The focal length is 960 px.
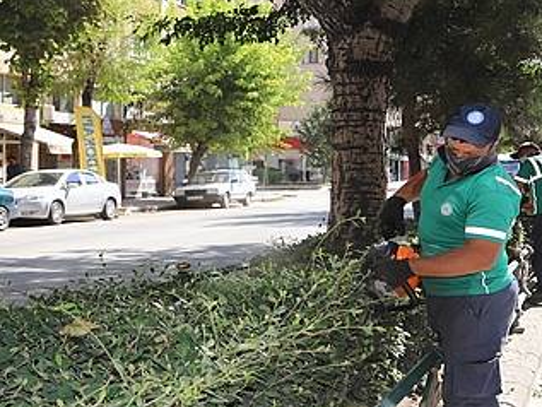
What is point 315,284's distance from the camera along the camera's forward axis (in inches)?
163

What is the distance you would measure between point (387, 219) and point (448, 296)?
765mm

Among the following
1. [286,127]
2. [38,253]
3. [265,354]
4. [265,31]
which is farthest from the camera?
[286,127]

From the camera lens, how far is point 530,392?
22.3ft

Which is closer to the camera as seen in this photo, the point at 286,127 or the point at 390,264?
the point at 390,264

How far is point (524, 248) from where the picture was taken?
357 inches

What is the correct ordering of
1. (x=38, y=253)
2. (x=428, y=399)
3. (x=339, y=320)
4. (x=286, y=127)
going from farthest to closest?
1. (x=286, y=127)
2. (x=38, y=253)
3. (x=428, y=399)
4. (x=339, y=320)

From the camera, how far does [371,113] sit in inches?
293

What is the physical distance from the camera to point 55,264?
1565 cm

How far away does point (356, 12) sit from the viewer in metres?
7.62

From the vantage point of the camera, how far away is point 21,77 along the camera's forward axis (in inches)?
1189

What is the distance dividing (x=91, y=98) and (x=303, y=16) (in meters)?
24.9

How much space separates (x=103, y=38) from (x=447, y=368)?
28.4 meters

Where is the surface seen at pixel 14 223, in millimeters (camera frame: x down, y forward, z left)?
(529, 26545, 6995)

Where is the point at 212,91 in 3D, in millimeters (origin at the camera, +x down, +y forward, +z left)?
(-4238, 36290, 2195)

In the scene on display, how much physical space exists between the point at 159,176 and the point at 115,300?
47.5 metres

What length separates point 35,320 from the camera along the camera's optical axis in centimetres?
383

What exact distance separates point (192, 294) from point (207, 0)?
3360 centimetres

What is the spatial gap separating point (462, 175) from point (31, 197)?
2284cm

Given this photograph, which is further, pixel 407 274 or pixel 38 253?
pixel 38 253

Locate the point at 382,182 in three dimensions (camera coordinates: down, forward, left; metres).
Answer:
(-0.17, 7.40, -0.86)

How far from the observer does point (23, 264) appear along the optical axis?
51.1ft

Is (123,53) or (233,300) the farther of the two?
(123,53)
